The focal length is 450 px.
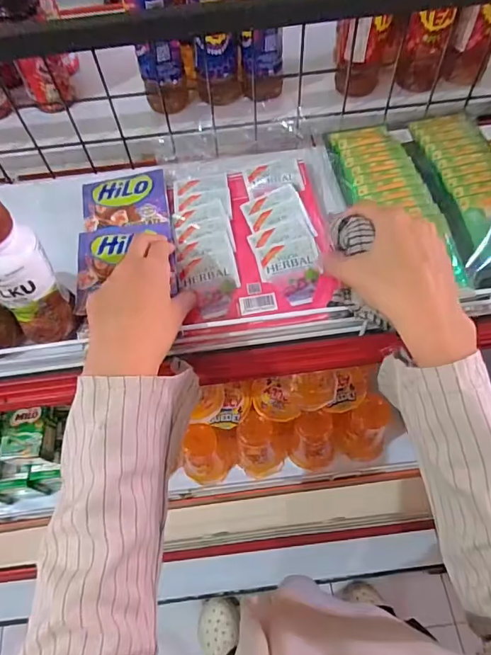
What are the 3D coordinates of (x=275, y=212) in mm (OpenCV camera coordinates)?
(30, -115, 452)

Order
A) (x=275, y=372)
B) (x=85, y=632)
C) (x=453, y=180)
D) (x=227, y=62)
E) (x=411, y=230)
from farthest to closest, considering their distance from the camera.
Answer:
(x=227, y=62) > (x=453, y=180) > (x=275, y=372) > (x=411, y=230) > (x=85, y=632)

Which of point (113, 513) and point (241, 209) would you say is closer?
point (113, 513)

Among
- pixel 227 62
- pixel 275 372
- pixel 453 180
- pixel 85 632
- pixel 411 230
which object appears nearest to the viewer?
pixel 85 632

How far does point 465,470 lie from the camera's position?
1.002 ft

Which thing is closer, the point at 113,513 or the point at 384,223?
the point at 113,513

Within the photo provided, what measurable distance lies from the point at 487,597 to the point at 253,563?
2.652 ft

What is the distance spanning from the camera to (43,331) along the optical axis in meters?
0.382

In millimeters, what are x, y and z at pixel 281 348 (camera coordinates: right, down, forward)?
(33, 19, 406)

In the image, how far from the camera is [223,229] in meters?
0.451

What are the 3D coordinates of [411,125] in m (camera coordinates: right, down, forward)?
(0.186, -0.226, 0.504)

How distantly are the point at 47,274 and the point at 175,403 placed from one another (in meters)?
0.140

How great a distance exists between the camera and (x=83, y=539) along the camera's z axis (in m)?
0.288

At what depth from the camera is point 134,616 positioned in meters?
0.297

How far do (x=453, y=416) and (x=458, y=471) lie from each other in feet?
0.134

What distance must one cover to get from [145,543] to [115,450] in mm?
75

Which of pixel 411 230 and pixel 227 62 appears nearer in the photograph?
pixel 411 230

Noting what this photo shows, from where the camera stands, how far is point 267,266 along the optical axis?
42.7 centimetres

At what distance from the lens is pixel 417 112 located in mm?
517

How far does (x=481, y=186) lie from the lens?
0.447m

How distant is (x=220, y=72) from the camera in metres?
0.523

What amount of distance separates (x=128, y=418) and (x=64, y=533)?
8.6 centimetres

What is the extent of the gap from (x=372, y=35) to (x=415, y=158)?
15.0 centimetres
